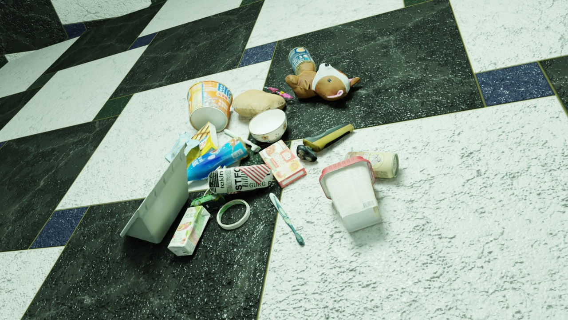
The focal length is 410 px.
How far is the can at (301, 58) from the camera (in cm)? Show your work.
Edges: (302, 46), (313, 70)
Physical size across the view ≈ 8.9 cm
Size in pixels = √((313 − 302)² + (70 − 46)²) = 26 px
Distance = focal length × physical size / size in pixels = 410 × 8.9 / 26 = 140.3 cm
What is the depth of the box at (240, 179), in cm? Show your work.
Edges: (208, 182), (272, 176)
Physical size across the view ≈ 16.6 cm
Size in pixels = √((272 − 208)² + (182 − 176)²) = 64 px
Distance = focal length × physical size / size in pixels = 410 × 16.6 / 64 = 106.3 cm
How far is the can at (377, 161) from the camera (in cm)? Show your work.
Edges: (344, 158), (398, 159)
Physical size across the view ≈ 12.4 cm
Size in pixels = √((398 − 344)² + (159 − 158)²) = 54 px
Distance = focal length × physical size / size in pixels = 410 × 12.4 / 54 = 94.1 cm
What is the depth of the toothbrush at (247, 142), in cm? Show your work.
Edges: (224, 129), (259, 150)
Physical size across the view ≈ 12.4 cm
Size in pixels = √((259 − 224)² + (150 − 129)²) = 41 px
Distance = focal length × physical size / size in pixels = 410 × 12.4 / 41 = 124.0 cm
